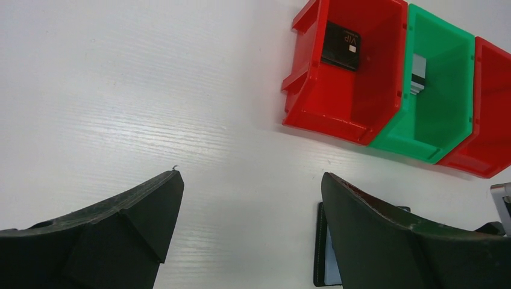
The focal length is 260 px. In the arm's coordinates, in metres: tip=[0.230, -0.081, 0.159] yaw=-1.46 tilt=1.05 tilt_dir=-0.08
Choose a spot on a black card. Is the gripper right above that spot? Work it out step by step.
Black card: pixel (341, 45)
Spot straight below the gripper: (211, 178)
Offset right in the picture ~ 0.172 m
Offset up in the picture ~ 0.187 m
Picture right, in the arm's axes = (cos(yaw), sin(yaw)) = (cos(-1.46), sin(-1.46)) = (0.111, -0.994)
Picture up, in the arm's axes = (-sin(yaw), cos(yaw)) = (0.994, 0.111)
Move = offset right * picture right + offset up * picture up = 0.172 * (0.111, -0.994) + 0.187 * (0.994, 0.111) = (0.205, -0.150) m
Target = tip + move = (0.230, -0.081) + (0.205, -0.150) = (0.435, -0.231) m
Distance to move = sqrt(0.205**2 + (-0.150)**2) = 0.254 m
Lined up (within 0.02 m)? 0.254 >= 0.02, so no
